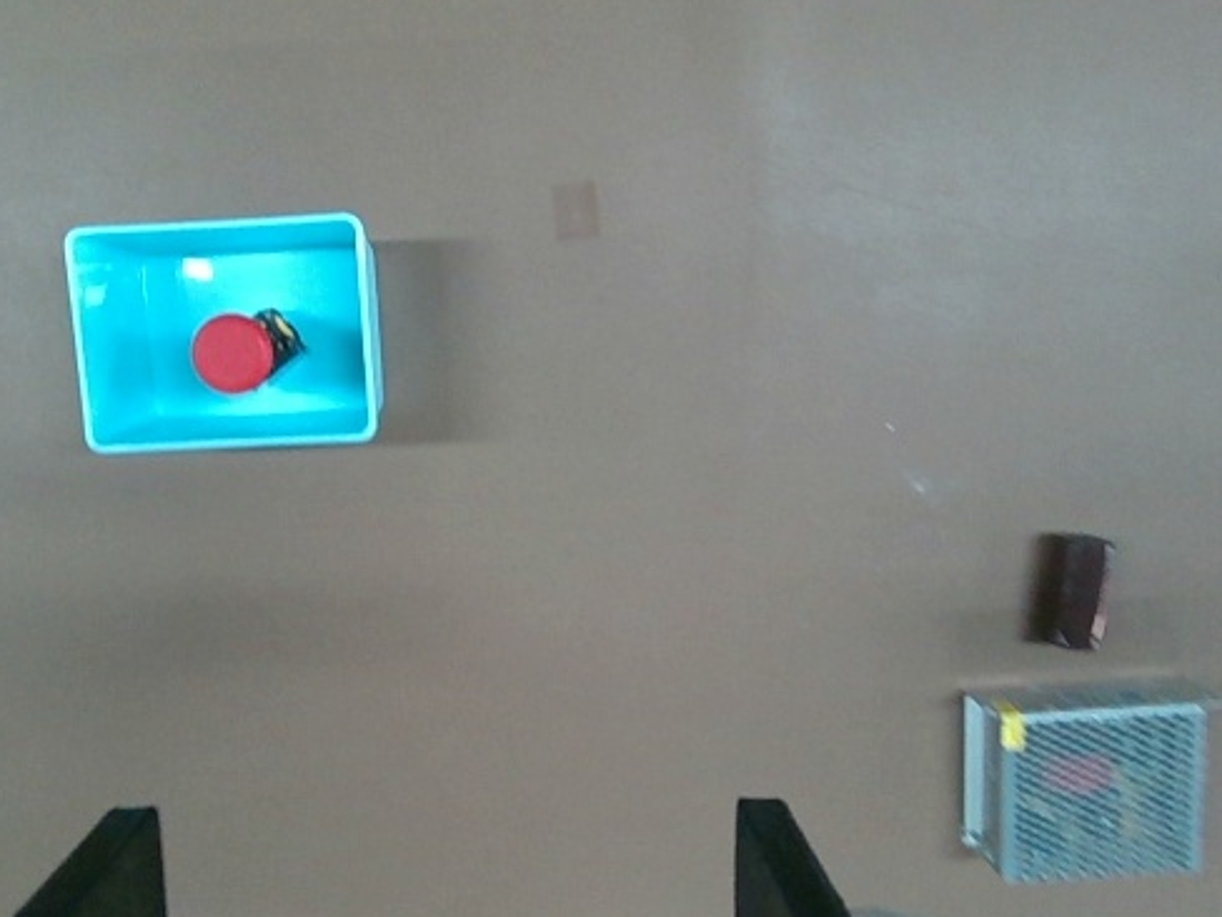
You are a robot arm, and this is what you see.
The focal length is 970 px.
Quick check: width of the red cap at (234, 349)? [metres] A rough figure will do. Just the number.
0.04
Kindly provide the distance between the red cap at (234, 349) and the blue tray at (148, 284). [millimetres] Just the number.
108
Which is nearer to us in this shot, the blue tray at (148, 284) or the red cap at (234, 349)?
red cap
